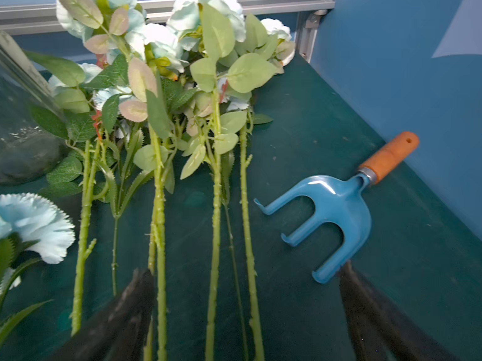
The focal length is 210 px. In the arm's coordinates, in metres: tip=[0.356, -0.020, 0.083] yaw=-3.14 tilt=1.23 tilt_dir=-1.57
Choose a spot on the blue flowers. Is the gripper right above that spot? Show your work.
Blue flowers: pixel (166, 46)
Going straight down, the gripper lands at: (240, 320)
Gap right in the image ≈ -0.087 m
Gap up in the image ≈ 0.220 m
Image right, in the arm's axes = (cos(yaw), sin(yaw)) = (cos(-3.14), sin(-3.14)) = (-1.000, -0.002)
Image up, in the arm's axes = (-sin(yaw), cos(yaw)) = (0.002, -1.000)
Move = gap right * image right + gap up * image up = -0.087 * (-1.000, -0.002) + 0.220 * (0.002, -1.000) = (0.087, -0.220) m
Target = tip + move = (0.356, -0.020) + (0.087, -0.220) = (0.443, -0.240) m
Distance to move = sqrt(0.087^2 + (-0.220)^2) = 0.237 m
Lined up (within 0.02 m)? 0.237 >= 0.02, so no
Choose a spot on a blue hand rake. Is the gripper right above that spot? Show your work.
Blue hand rake: pixel (340, 208)
Going straight down, the gripper lands at: (240, 320)
Gap right in the image ≈ 0.095 m
Gap up in the image ≈ 0.084 m
Image right, in the arm's axes = (cos(yaw), sin(yaw)) = (cos(-3.14), sin(-3.14)) = (-1.000, -0.002)
Image up, in the arm's axes = (-sin(yaw), cos(yaw)) = (0.002, -1.000)
Move = gap right * image right + gap up * image up = 0.095 * (-1.000, -0.002) + 0.084 * (0.002, -1.000) = (-0.095, -0.084) m
Target = tip + move = (0.356, -0.020) + (-0.095, -0.084) = (0.261, -0.104) m
Distance to move = sqrt((-0.095)^2 + (-0.084)^2) = 0.127 m
Lined up (within 0.02 m)? 0.127 >= 0.02, so no
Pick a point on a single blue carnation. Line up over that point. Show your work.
Single blue carnation: pixel (4, 223)
Going straight down, the gripper lands at: (240, 320)
Gap right in the image ≈ -0.159 m
Gap up in the image ≈ 0.040 m
Image right, in the arm's axes = (cos(yaw), sin(yaw)) = (cos(-3.14), sin(-3.14)) = (-1.000, -0.002)
Image up, in the arm's axes = (-sin(yaw), cos(yaw)) = (0.002, -1.000)
Move = gap right * image right + gap up * image up = -0.159 * (-1.000, -0.002) + 0.040 * (0.002, -1.000) = (0.159, -0.040) m
Target = tip + move = (0.356, -0.020) + (0.159, -0.040) = (0.515, -0.060) m
Distance to move = sqrt(0.159^2 + (-0.040)^2) = 0.164 m
Lined up already (within 0.02 m)? 0.164 >= 0.02, so no
